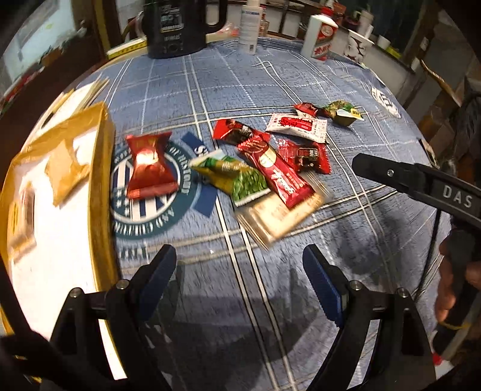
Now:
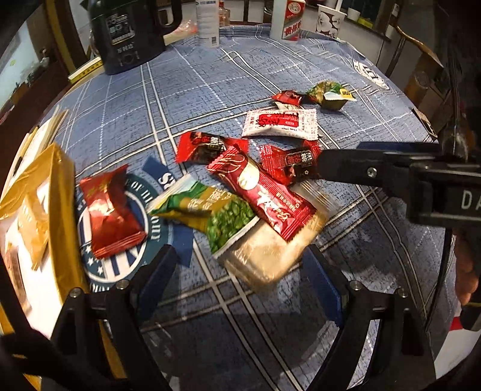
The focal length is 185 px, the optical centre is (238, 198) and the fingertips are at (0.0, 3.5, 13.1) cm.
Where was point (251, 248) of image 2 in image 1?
[262, 209]
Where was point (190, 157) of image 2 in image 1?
[224, 137]
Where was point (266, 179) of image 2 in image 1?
[280, 162]
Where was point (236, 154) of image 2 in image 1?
[260, 141]
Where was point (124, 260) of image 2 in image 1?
[152, 205]
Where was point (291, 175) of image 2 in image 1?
[299, 164]
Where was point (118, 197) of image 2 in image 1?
[161, 154]
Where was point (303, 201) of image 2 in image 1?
[306, 183]
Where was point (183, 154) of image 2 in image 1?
[218, 134]
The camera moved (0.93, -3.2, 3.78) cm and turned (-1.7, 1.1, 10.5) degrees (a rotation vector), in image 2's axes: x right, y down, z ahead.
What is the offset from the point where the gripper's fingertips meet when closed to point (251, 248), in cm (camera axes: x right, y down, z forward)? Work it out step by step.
Same point in image 1: (262, 209)
Lens distortion: small
With the camera's turn undone = (262, 209) rotated by (1.7, -1.1, -10.5) degrees = (259, 199)
Shift in y = 199 - 248 = -49 px
Pixels from centre = 199 - 198 = 1 px
Depth = (focal length * move down - pixels from centre * move ahead) / shift = (185 * (-3.2) - 1 * 3.78) / (-49) = (-592 - 3.78) / (-49) = -595.78 / (-49) = 12.2 cm
Right of the camera = (x - centre x) * depth / focal length = (251 - 238) * 12.2 / 185 = 0.9 cm
Down from the camera = (y - centre y) * depth / focal length = (248 - 198) * 12.2 / 185 = 3.3 cm
Offset = (right, down, depth) - fingertips = (0.9, 3.3, 12.2) - (0.0, 3.5, 13.1) = (0.9, -0.2, -0.9) cm
Between the fingers? yes
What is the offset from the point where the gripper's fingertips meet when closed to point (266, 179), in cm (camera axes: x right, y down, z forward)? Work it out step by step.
Same point in image 1: (280, 162)
Lens distortion: small
With the camera's turn undone = (280, 162) rotated by (1.7, -1.1, -10.5) degrees = (269, 150)
Shift in y = 150 - 179 = -29 px
Pixels from centre = 150 - 198 = -48 px
Depth = (focal length * move down - pixels from centre * move ahead) / shift = (185 * (-3.2) - (-48) * 3.78) / (-29) = (-592 - (-181.44)) / (-29) = -410.56 / (-29) = 14.2 cm
Right of the camera = (x - centre x) * depth / focal length = (266 - 238) * 14.2 / 185 = 2.1 cm
Down from the camera = (y - centre y) * depth / focal length = (179 - 198) * 14.2 / 185 = -1.5 cm
Offset = (right, down, depth) - fingertips = (2.1, -1.5, 14.2) - (0.0, 3.5, 13.1) = (2.1, -5.0, 1.1) cm
Between the fingers? no
